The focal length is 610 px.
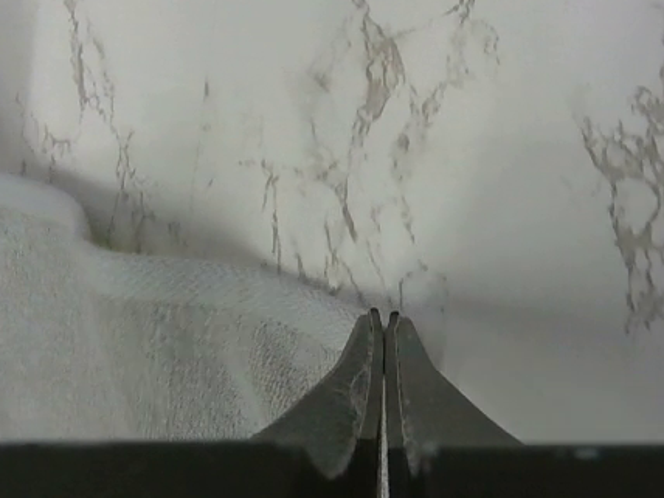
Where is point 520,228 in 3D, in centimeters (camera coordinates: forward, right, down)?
(14.2, 4.5, -0.5)

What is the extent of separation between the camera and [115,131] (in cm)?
24.4

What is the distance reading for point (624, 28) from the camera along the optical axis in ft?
0.420

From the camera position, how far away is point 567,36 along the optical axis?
136 millimetres

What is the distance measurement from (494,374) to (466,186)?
0.047m

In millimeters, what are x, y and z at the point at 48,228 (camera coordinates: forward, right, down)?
(259, -114, -8)

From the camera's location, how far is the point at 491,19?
14.8 cm

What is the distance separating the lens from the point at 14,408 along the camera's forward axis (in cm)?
28.2

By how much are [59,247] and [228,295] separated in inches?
3.90

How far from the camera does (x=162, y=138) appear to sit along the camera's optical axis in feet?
0.744

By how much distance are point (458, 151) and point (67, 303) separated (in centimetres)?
17.4

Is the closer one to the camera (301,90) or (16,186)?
(301,90)

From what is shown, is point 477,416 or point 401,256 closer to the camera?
point 477,416

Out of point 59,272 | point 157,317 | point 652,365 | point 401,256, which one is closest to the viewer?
point 652,365

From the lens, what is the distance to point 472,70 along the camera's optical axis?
15.1 cm

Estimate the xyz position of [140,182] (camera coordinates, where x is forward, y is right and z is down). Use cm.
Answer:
(23.4, -7.1, -2.5)

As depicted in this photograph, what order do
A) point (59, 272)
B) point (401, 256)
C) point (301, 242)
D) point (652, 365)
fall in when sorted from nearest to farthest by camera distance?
point (652, 365)
point (401, 256)
point (301, 242)
point (59, 272)

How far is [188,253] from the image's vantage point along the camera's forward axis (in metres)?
0.217

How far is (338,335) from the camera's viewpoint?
171mm

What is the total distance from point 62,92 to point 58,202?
0.049 meters

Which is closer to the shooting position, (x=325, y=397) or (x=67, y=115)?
(x=325, y=397)

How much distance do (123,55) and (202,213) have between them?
0.257 ft

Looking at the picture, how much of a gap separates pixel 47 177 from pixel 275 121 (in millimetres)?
134
